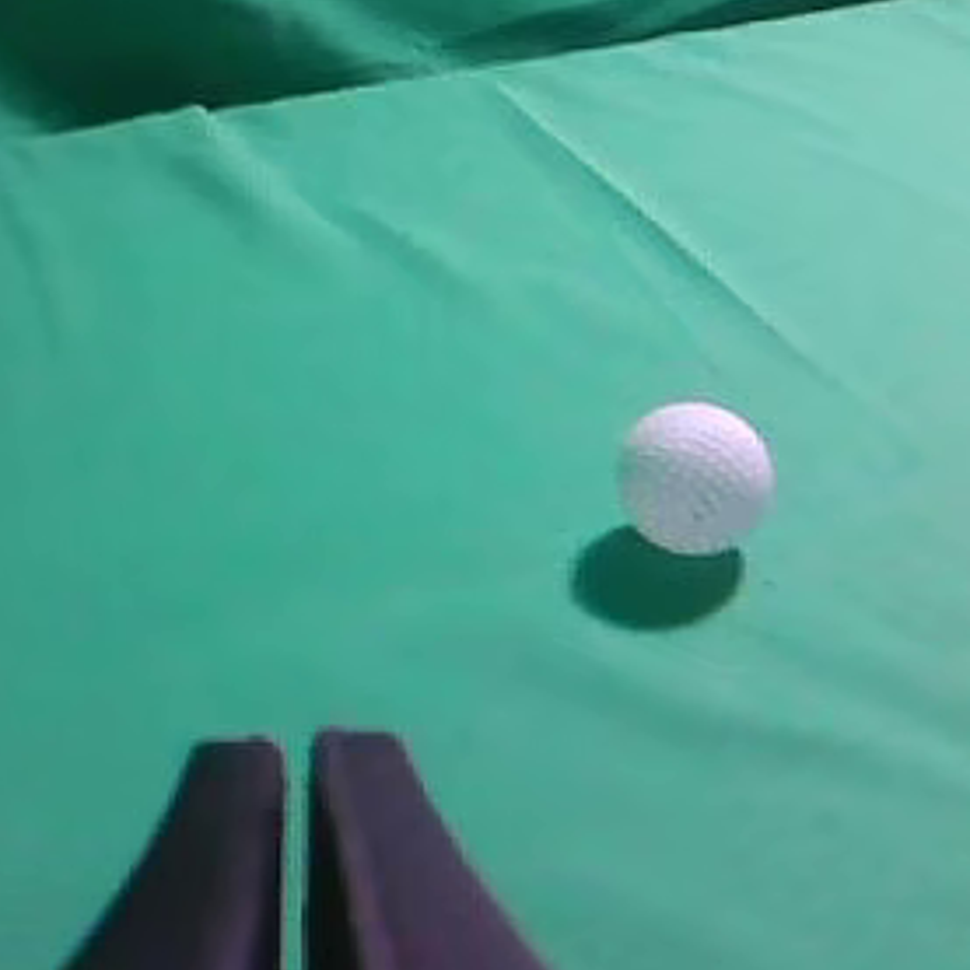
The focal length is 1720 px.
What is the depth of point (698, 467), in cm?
43.8
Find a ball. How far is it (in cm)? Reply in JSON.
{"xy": [698, 463], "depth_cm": 43.8}
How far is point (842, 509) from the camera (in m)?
0.476
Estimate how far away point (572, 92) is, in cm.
74.9
